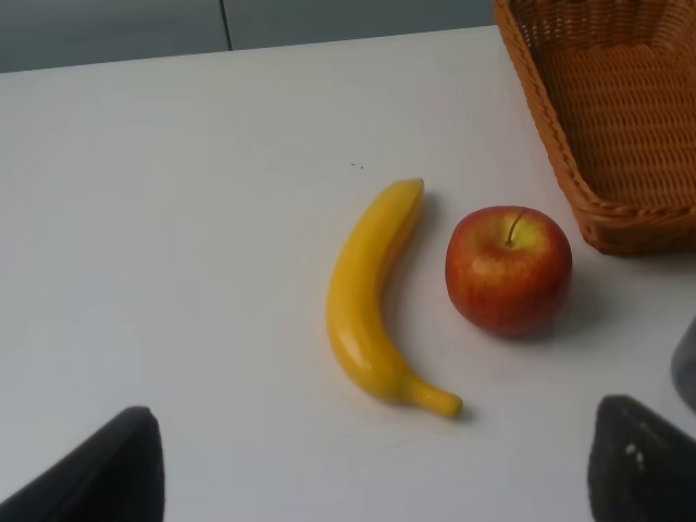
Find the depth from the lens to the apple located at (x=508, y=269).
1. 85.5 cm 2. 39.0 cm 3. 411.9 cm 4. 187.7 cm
2
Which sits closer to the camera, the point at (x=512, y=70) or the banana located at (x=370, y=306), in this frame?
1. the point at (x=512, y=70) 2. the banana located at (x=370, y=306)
2
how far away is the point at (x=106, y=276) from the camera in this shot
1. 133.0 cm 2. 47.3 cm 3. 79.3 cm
2
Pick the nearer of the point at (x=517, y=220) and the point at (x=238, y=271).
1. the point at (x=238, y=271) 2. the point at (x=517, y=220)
2
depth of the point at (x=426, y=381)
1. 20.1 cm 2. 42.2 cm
2
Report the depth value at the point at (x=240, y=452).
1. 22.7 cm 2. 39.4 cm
2
